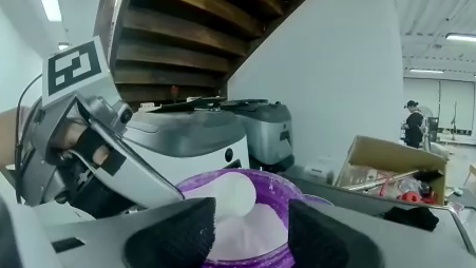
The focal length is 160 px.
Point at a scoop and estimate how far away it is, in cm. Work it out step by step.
Position in the image: (234, 194)
Edges: (214, 179), (230, 216)
Size in pixels = sqrt((230 - 214)^2 + (216 - 179)^2) = 40 px
Physical size: about 4.1 cm
Distance = focal length * physical size / size in pixels = 160 * 4.1 / 40 = 16.4 cm
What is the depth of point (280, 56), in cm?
147.3
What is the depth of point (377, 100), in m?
1.058
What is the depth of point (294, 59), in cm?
139.3
